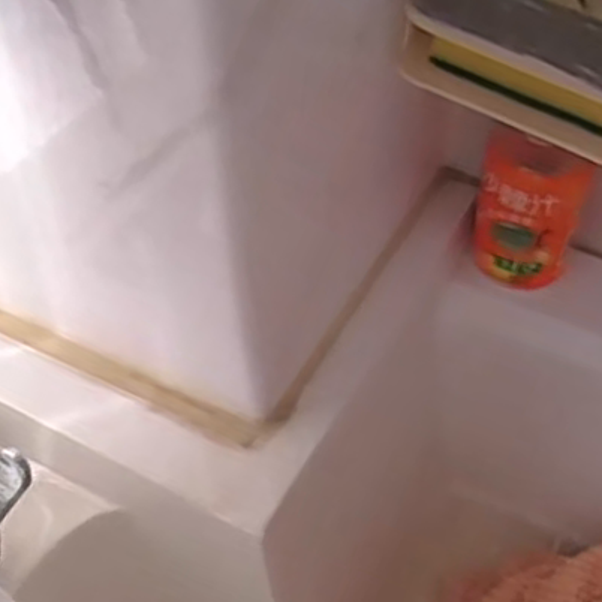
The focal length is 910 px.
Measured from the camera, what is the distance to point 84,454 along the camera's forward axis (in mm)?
502

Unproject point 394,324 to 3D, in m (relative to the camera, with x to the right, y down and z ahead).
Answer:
(0.066, 0.016, 0.640)

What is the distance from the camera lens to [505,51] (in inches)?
15.70

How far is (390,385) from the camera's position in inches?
26.36

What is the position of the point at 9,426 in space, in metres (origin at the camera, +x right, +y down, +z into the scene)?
(-0.157, 0.066, 0.522)

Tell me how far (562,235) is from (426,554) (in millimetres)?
280

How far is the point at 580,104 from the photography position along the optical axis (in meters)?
0.408

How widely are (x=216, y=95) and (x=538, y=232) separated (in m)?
0.258

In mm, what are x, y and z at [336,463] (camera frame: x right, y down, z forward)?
(27, 119, 689)

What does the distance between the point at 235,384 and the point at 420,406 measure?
0.228 metres

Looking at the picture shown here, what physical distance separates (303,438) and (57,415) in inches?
5.18

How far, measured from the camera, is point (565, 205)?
0.501 m

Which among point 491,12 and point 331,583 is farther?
point 331,583

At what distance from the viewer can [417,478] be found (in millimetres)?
683

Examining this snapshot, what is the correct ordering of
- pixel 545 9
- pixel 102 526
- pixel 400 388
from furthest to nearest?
pixel 400 388, pixel 102 526, pixel 545 9

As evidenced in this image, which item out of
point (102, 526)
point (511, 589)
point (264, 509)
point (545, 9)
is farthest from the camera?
point (511, 589)

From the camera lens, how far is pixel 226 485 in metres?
0.472

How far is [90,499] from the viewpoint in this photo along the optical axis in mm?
511

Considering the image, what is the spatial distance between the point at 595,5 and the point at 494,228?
6.23 inches

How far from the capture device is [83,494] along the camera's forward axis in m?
0.514

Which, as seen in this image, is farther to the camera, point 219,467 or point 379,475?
point 379,475

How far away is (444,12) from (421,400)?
337 millimetres

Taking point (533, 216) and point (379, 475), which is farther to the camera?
point (379, 475)
